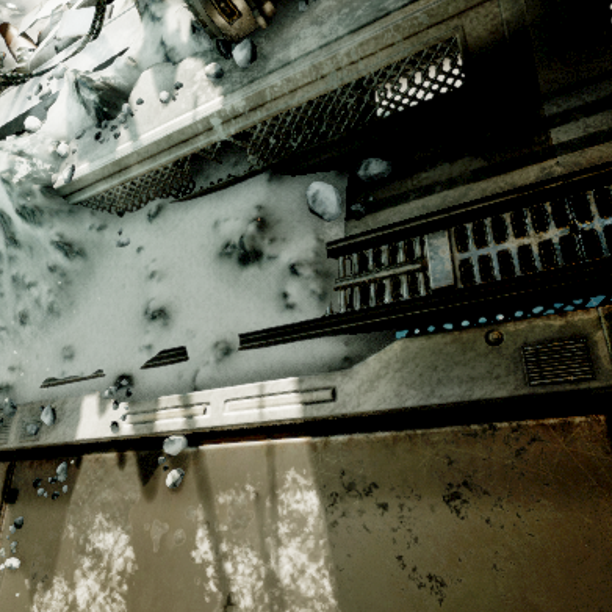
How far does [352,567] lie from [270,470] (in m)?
0.59

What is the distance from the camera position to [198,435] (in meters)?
2.75

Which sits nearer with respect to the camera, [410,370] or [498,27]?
[410,370]

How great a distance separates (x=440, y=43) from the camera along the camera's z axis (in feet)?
9.09

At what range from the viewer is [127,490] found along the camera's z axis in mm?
2789

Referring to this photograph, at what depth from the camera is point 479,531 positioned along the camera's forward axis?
79.3 inches

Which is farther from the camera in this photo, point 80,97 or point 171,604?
point 80,97

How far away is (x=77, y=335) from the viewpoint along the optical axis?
11.4ft

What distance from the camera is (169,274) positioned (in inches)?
129

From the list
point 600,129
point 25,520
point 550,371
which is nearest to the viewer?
point 550,371

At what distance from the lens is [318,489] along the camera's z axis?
2338mm

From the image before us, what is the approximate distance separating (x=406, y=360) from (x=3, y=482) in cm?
294

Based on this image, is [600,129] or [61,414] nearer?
[600,129]

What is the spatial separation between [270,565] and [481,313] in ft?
5.00

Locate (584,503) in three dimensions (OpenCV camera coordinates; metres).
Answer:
(0.99, 0.72, 1.93)

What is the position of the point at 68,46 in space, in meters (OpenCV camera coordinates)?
(-2.34, -2.53, 4.80)

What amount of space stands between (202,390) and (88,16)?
399 cm

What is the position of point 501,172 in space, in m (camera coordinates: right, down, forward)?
(0.93, -0.64, 2.66)

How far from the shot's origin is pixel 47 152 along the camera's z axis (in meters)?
3.85

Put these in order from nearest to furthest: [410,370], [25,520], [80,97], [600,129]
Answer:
[410,370] < [600,129] < [25,520] < [80,97]

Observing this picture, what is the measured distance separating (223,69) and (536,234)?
2.16 meters

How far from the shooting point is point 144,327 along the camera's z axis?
320 centimetres

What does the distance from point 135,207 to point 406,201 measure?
197cm
